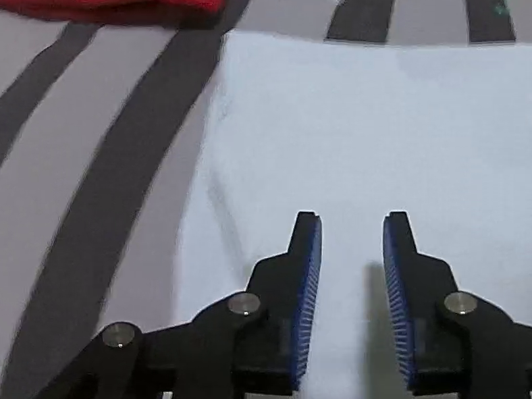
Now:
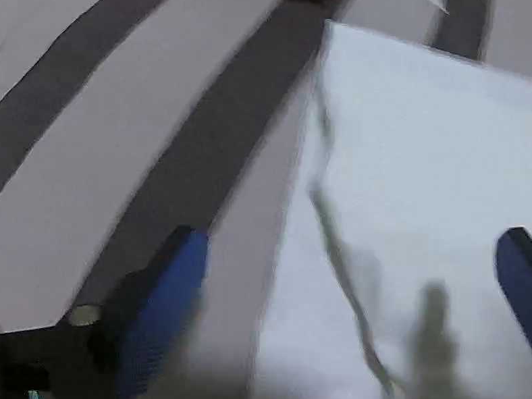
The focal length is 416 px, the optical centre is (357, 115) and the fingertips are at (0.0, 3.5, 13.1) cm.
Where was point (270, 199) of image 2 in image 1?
[170, 215]
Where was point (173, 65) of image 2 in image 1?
[83, 114]
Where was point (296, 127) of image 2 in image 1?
[193, 143]
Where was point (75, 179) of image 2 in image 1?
[10, 228]
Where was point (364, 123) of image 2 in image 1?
[261, 124]
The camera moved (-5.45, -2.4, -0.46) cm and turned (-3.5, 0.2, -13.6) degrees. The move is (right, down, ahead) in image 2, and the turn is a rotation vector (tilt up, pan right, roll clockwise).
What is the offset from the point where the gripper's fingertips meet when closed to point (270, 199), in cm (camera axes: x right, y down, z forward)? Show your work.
Same point in image 1: (170, 215)
Lens distortion: too large to triangulate
Depth: about 18.2 cm
Right of the camera: about -3.9 cm
Down from the camera: about 3.8 cm
Offset = (right, down, depth) - fingertips = (-3.9, 3.8, 18.2) - (0.0, 3.5, 13.1) = (-3.9, 0.3, 5.1) cm
Between the fingers? no
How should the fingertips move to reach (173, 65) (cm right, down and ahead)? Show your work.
Same point in image 1: (83, 114)
Lens distortion: too large to triangulate
Depth: about 20.5 cm
Right of the camera: about -9.7 cm
Down from the camera: about -2.7 cm
Offset = (right, down, depth) - fingertips = (-9.7, -2.7, 20.5) - (0.0, 3.5, 13.1) = (-9.7, -6.2, 7.4) cm
Between the fingers? no
